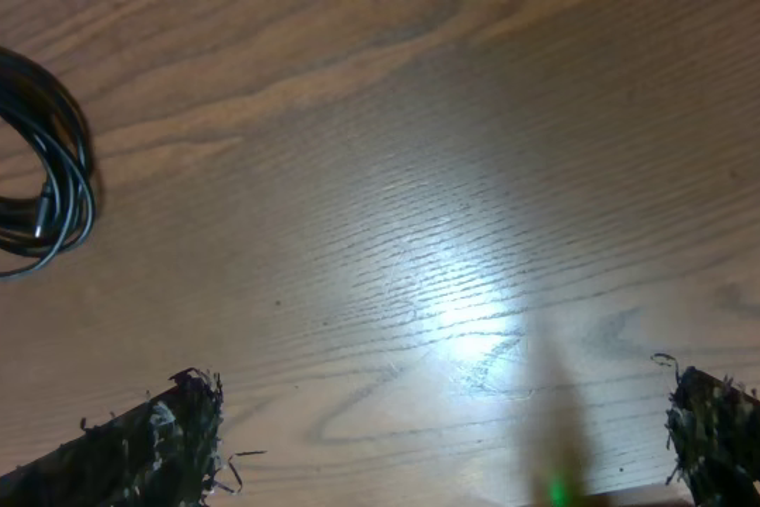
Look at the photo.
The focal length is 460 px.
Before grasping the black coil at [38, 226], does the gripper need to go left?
yes
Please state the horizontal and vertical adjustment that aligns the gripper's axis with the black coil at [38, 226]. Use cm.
24.9 centimetres to the left, 3.2 centimetres down
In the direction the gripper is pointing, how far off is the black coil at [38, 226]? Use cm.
19.1 centimetres
